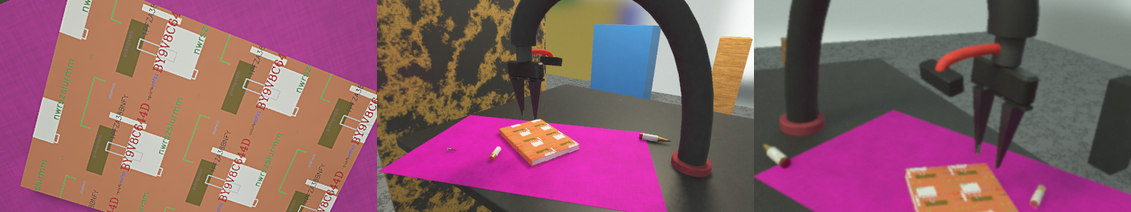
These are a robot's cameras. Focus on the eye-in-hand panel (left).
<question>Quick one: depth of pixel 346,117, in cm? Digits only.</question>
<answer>20.0</answer>
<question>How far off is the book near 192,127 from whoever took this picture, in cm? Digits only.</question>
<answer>20.7</answer>
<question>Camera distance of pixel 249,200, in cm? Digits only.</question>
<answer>21.6</answer>
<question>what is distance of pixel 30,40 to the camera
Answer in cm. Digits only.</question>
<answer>21.8</answer>
